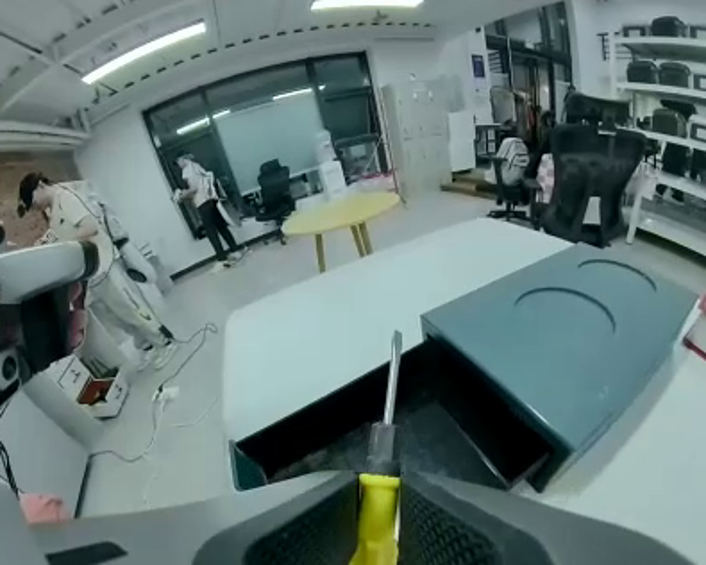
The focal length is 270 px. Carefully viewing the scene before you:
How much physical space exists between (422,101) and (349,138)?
1.309 metres

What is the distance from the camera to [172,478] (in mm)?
1010

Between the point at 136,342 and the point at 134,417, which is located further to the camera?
the point at 136,342

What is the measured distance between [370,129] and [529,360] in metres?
5.201

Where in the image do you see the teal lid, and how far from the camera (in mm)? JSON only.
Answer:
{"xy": [576, 340], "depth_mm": 149}

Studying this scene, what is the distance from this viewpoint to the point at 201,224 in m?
3.996

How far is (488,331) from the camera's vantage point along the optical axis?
179 millimetres

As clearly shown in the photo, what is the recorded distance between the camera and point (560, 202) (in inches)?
51.41

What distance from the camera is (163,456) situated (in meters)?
1.136

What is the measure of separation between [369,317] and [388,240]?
264.1 centimetres

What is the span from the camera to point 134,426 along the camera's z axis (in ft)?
4.556

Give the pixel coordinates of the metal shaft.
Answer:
(392, 376)

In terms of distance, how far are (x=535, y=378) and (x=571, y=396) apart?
0.024m

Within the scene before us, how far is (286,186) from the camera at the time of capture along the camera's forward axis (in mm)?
3946

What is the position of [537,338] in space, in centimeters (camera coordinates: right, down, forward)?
(12.7, 3.5, 16.1)

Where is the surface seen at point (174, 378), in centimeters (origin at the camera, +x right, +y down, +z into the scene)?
(-132.9, 64.0, 173.7)

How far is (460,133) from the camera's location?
429.9cm

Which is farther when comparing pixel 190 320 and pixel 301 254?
pixel 301 254

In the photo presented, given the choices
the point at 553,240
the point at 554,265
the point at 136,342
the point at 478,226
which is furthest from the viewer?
the point at 136,342

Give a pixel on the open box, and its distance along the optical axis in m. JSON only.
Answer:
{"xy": [344, 419], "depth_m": 0.203}
